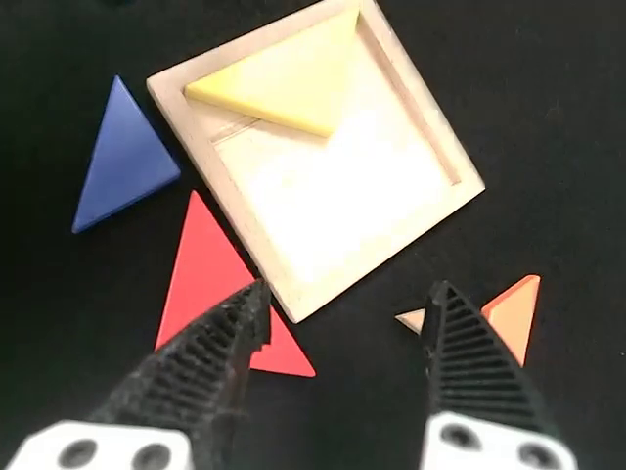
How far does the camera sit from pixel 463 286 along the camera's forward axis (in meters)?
0.22

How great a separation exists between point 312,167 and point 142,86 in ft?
0.27

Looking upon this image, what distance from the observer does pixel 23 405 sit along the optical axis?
16.6 cm

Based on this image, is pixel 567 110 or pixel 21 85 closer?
pixel 21 85

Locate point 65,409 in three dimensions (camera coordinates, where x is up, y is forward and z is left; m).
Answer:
(-0.069, 0.170, 0.092)

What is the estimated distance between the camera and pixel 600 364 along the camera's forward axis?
0.782 ft

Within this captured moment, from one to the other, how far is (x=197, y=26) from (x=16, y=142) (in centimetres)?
8.9

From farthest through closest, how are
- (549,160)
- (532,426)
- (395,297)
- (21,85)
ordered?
1. (549,160)
2. (395,297)
3. (21,85)
4. (532,426)

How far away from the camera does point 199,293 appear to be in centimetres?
18.5

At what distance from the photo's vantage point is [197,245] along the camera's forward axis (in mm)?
187

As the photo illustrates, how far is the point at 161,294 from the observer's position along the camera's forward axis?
183mm

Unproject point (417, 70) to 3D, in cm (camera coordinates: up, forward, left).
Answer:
(8.0, 22.7, -5.6)

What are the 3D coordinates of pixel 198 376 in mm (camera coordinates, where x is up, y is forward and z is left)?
(-31, 93, 23)

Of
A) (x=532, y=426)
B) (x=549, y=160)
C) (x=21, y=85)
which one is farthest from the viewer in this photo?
(x=549, y=160)

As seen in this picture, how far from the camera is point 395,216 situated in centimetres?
21.5

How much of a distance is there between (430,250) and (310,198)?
0.07 m

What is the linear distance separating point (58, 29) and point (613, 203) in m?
0.29

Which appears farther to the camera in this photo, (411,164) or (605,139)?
(605,139)

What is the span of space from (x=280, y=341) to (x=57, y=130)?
0.12 meters

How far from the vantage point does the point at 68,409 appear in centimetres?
17.0

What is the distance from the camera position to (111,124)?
0.18 metres

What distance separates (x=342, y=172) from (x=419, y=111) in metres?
0.05

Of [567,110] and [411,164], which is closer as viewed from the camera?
[411,164]
